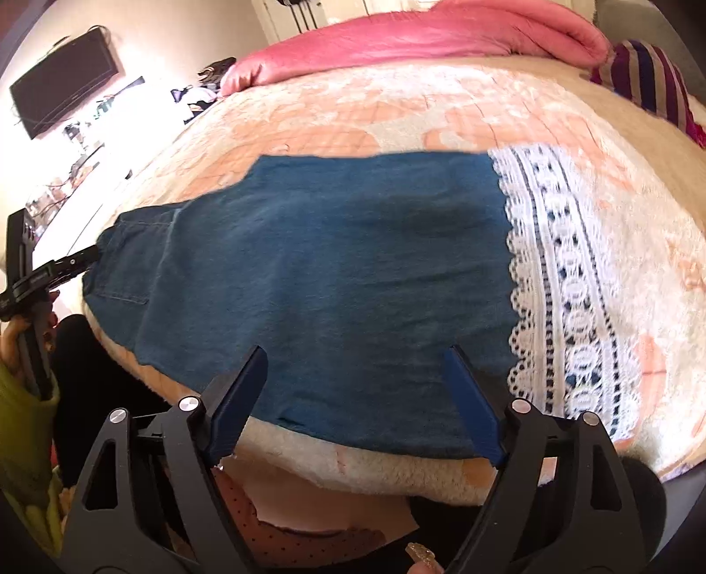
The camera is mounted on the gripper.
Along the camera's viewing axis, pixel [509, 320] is 0.11 metres out.
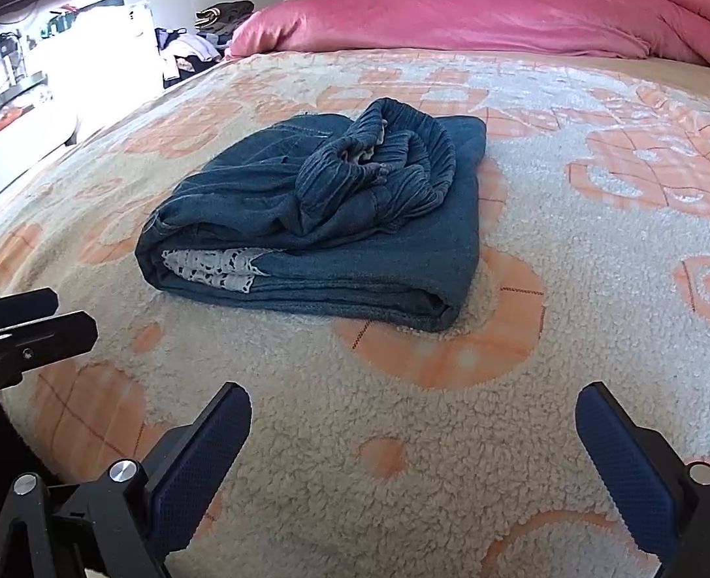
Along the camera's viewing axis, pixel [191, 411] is 0.16 metres out.
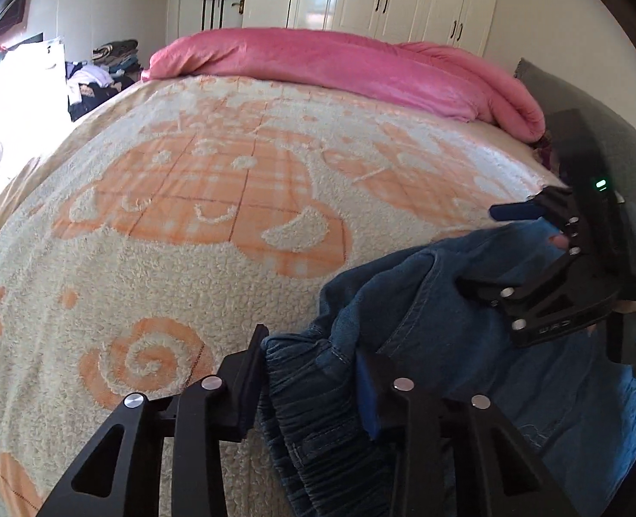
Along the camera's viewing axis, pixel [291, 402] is 0.09 metres out.
